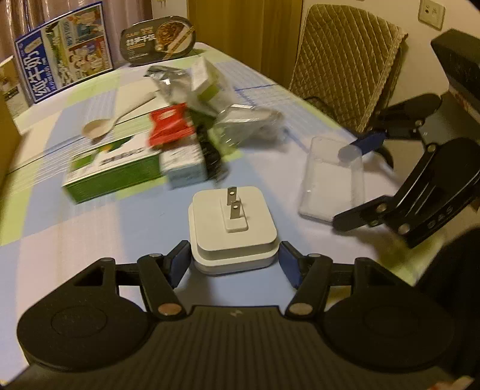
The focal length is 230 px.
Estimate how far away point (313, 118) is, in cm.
31.8
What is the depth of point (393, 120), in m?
0.173
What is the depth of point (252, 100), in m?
0.352
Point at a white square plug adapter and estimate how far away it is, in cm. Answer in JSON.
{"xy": [232, 226], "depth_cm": 14.0}
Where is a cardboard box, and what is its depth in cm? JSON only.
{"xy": [124, 163], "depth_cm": 20.3}
